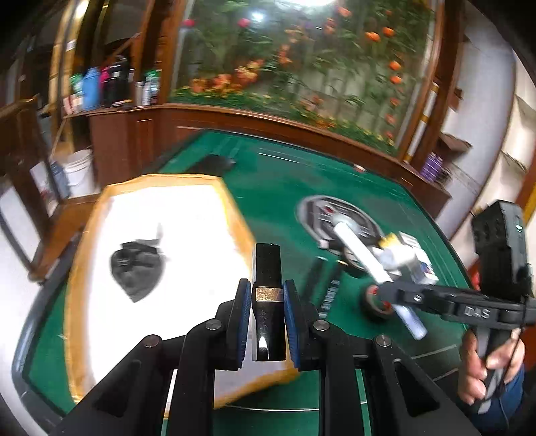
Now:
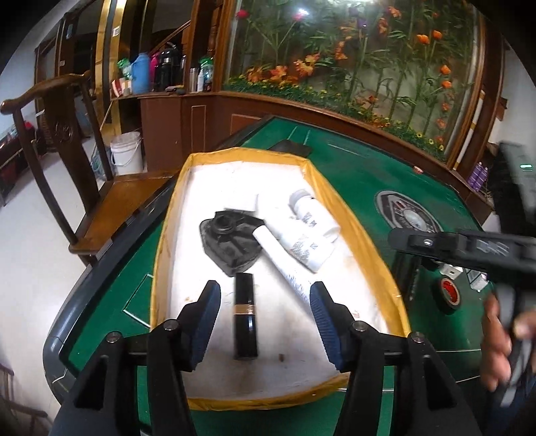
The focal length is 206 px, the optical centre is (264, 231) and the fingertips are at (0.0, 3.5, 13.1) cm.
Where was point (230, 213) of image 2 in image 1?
[133, 244]
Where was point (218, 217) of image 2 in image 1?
[120, 249]
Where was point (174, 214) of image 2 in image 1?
[87, 248]
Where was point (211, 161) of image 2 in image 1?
[126, 190]
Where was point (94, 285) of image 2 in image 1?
[39, 313]
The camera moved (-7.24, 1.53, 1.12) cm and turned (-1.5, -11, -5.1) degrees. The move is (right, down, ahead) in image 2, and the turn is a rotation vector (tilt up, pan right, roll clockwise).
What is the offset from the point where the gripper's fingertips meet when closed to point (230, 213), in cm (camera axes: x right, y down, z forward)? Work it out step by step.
In image 1: (133, 244)
Lens distortion: too large to triangulate
Depth by eye: about 20.2 cm
Right of the camera = (x - centre x) * depth / focal length = (230 - 264) * 20.2 / 206 = -3.3 cm
Down from the camera = (y - centre y) * depth / focal length = (213 - 231) * 20.2 / 206 = -1.8 cm
Offset = (right, down, depth) - fingertips = (-3.3, -1.8, 20.2) - (0.0, 3.5, 13.1) = (-3.3, -5.3, 7.1) cm
Between the fingers? no
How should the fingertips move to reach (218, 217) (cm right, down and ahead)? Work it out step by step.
In image 1: (120, 249)
Lens distortion: too large to triangulate
Depth by eye: about 19.5 cm
Right of the camera: about -4.5 cm
Down from the camera: about -1.4 cm
Offset = (right, down, depth) - fingertips = (-4.5, -1.4, 19.5) - (0.0, 3.5, 13.1) = (-4.5, -4.9, 6.4) cm
Between the fingers? no
